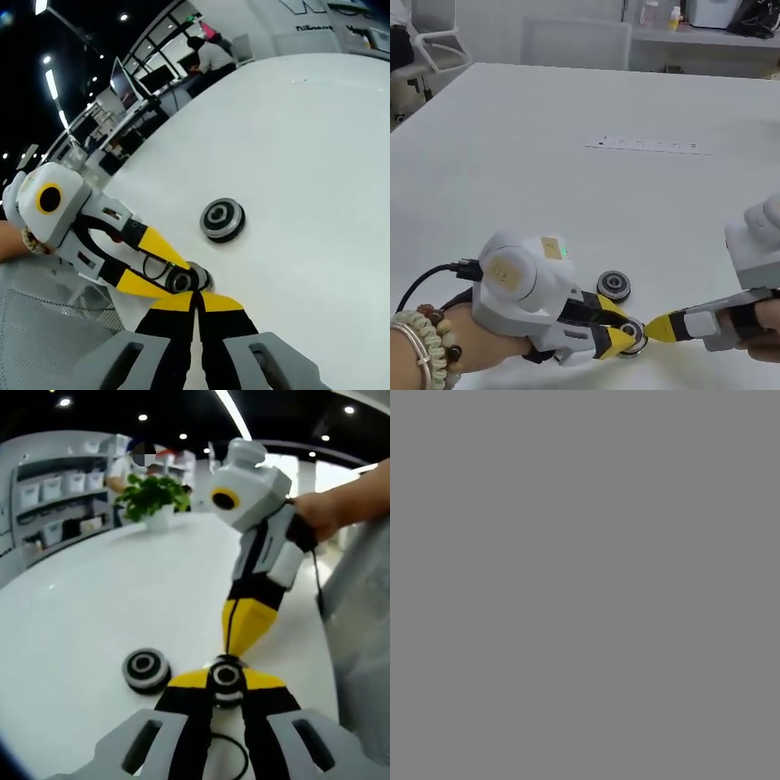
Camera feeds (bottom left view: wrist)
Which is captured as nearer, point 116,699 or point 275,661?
point 116,699

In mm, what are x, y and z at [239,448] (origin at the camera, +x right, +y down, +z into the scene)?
(34, -123, 114)

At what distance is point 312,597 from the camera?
8.94 inches

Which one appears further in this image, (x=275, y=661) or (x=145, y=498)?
(x=145, y=498)

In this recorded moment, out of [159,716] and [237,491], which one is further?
[237,491]

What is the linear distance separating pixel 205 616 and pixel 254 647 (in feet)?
0.250

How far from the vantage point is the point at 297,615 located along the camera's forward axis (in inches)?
7.75

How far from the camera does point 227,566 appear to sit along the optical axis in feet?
1.179

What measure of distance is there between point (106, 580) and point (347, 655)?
0.434 metres

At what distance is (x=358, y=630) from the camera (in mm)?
130

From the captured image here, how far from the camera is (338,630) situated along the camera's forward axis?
6.53 inches

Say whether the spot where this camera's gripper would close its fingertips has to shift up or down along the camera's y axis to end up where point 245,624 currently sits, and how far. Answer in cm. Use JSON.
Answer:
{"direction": "up", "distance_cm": 3.4}

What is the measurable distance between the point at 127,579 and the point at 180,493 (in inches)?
21.45

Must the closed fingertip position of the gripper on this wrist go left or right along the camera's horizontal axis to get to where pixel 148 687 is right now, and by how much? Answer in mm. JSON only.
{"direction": "left", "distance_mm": 61}

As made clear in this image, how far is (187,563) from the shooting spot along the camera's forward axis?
387 mm

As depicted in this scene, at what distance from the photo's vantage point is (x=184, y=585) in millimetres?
293

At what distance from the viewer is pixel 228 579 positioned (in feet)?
0.990

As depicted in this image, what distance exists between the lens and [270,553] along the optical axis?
0.391 feet

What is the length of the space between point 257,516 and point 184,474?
4.630 metres

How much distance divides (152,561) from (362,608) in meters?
0.426

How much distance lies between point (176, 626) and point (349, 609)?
0.232m

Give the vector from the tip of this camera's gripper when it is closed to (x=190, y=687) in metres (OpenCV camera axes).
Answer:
(-0.025, -0.008, -0.030)

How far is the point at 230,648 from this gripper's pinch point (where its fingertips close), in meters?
0.019

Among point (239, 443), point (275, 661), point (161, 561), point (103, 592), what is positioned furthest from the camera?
point (161, 561)

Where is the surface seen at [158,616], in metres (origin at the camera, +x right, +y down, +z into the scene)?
(-0.048, 0.041, 0.221)

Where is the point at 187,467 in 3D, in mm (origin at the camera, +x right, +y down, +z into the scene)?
(-316, -3020, 3731)

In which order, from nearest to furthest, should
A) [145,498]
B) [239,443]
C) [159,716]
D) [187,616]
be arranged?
[159,716] → [239,443] → [187,616] → [145,498]
